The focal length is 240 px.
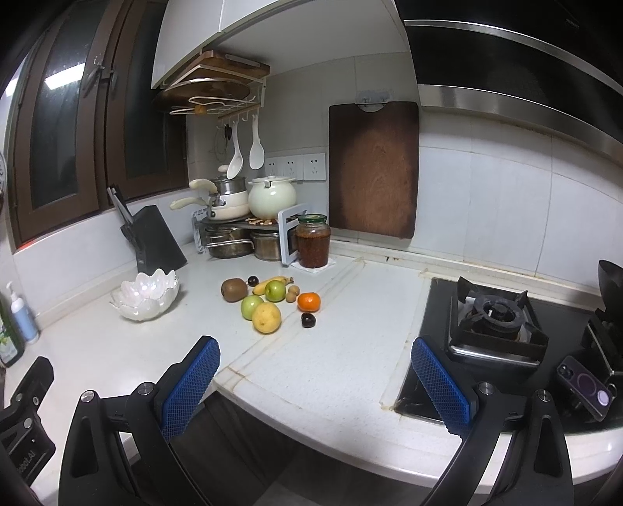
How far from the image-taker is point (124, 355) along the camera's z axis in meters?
0.339

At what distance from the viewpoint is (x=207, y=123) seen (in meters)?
0.765

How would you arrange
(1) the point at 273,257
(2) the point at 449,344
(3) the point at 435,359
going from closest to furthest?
(3) the point at 435,359
(2) the point at 449,344
(1) the point at 273,257

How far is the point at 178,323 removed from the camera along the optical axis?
452 millimetres

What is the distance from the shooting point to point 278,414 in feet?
0.893

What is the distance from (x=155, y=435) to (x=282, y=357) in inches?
13.68

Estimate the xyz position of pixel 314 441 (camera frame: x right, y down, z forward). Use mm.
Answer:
(-1, 212, 237)

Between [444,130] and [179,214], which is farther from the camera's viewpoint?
[179,214]

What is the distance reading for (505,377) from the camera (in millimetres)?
266

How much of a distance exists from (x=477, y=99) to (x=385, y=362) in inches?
23.46

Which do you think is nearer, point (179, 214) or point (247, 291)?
point (247, 291)

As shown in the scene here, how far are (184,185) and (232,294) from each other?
24.31 inches

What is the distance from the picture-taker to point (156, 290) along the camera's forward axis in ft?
1.793

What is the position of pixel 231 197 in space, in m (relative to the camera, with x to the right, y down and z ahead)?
(-0.277, -0.232, 0.746)

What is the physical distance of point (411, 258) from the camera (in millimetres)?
674

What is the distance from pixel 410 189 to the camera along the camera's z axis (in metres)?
0.586

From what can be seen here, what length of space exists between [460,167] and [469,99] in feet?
0.649
